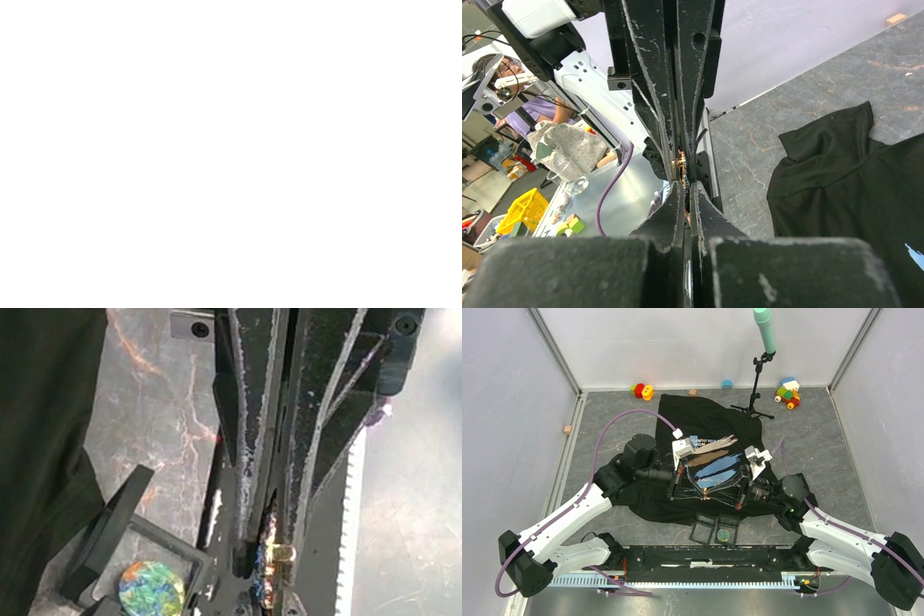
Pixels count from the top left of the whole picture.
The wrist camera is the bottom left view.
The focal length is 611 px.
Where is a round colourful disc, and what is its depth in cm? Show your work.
Position in the image: (151, 591)
Endpoints: (117, 582), (184, 604)
Apparent size = √((184 − 117)² + (604 − 582)²) = 71 px
Actual size ≈ 4.5 cm
Distance from the camera = focal length × actual size / apparent size = 611 × 4.5 / 71 = 38.7 cm
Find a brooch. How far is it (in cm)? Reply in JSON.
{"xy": [273, 556], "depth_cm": 13.9}
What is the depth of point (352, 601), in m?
0.482
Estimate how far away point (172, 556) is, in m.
0.416
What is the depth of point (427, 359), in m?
0.626
